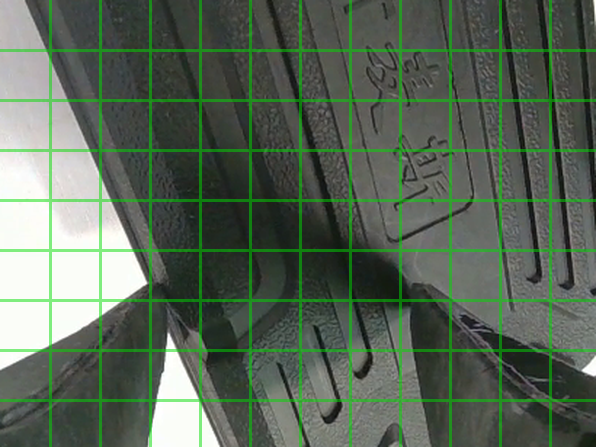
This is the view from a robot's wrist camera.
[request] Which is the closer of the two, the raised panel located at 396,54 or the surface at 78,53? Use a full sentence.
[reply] Between the raised panel located at 396,54 and the surface at 78,53, the one closer to the camera is the surface at 78,53.
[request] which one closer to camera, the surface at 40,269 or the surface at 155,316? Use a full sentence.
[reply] Out of the surface at 40,269 and the surface at 155,316, closest to the camera is the surface at 155,316.
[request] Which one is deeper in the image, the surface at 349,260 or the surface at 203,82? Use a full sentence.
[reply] Of the pair the surface at 203,82 and the surface at 349,260, the one farther out is the surface at 349,260.
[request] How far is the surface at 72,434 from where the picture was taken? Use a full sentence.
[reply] The z-distance from the camera to the surface at 72,434 is 0.085 meters.
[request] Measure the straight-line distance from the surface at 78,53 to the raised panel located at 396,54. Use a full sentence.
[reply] Measured point to point, the surface at 78,53 and the raised panel located at 396,54 are 0.071 meters apart.
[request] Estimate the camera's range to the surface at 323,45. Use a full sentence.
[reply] In this image, the depth of the surface at 323,45 is roughly 0.127 meters.
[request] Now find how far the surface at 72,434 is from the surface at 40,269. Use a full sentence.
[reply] The segment joining the surface at 40,269 and the surface at 72,434 has a length of 0.104 meters.
